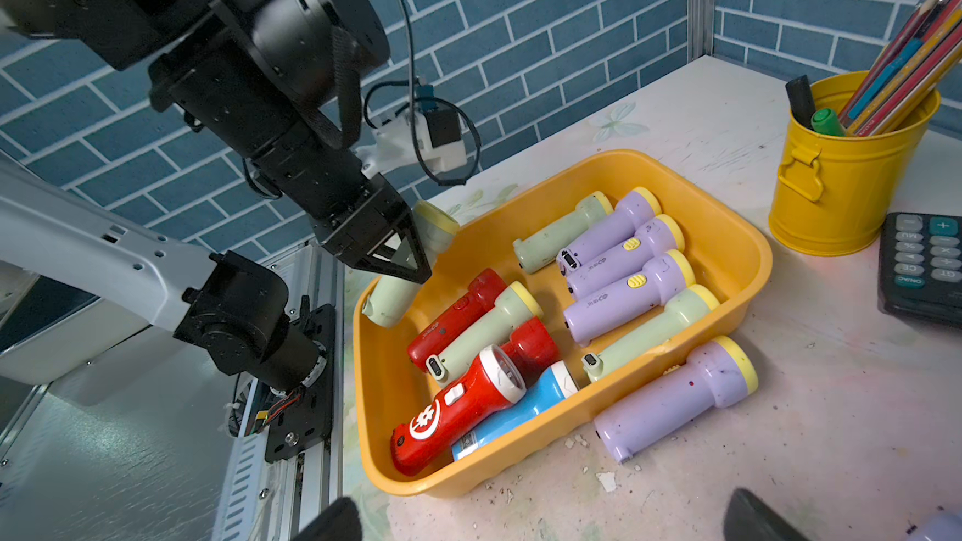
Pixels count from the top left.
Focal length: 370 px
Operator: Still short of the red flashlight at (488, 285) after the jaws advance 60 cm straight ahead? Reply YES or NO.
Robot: NO
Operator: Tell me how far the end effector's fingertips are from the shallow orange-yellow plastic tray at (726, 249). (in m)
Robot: 0.307 m
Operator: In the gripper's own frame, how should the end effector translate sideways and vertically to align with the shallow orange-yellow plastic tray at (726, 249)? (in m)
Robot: 0.172 m to the right, 0.025 m down
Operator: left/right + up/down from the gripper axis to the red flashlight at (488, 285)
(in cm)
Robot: 4.7 cm to the left, 7.6 cm down
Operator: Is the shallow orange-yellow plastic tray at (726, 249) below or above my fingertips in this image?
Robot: above
